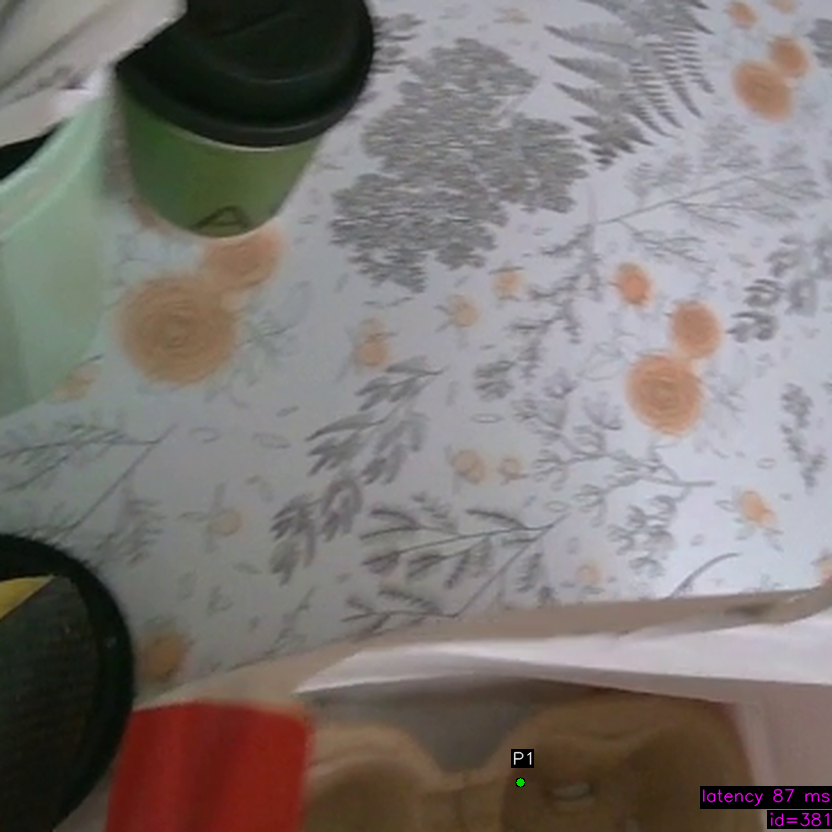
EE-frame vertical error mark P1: Down by 0.209 m
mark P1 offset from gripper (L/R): Right by 0.011 m
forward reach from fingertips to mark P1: 0.128 m
